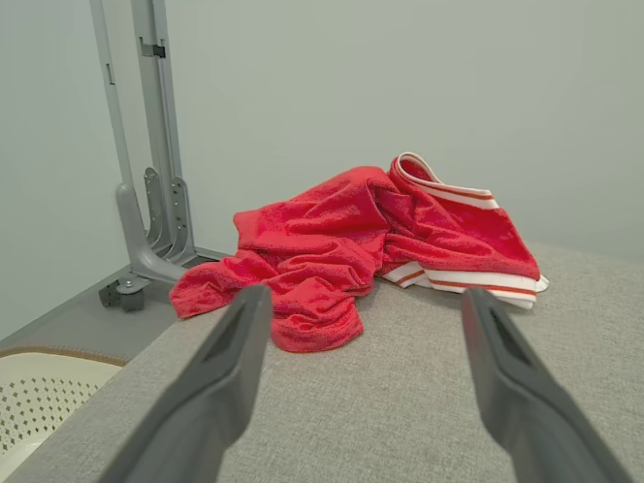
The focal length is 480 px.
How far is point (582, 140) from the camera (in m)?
0.723
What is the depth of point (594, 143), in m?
0.719
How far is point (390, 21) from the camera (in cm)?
74.4
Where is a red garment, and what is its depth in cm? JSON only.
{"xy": [402, 226], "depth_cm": 40.2}
